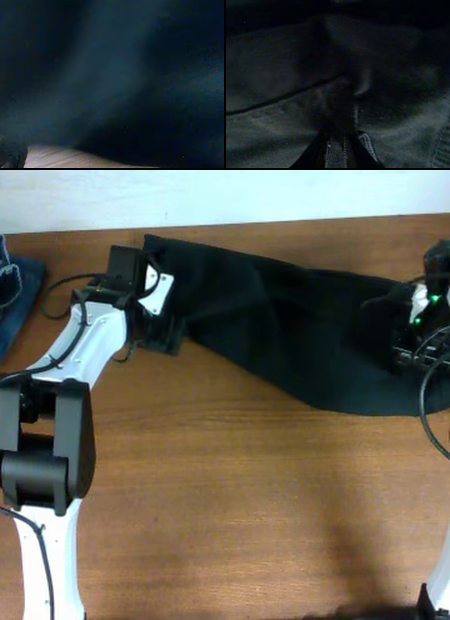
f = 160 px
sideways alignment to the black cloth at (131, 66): right 2.6 centimetres
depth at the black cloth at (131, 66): 10.1 centimetres
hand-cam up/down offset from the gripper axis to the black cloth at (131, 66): up 3.6 centimetres
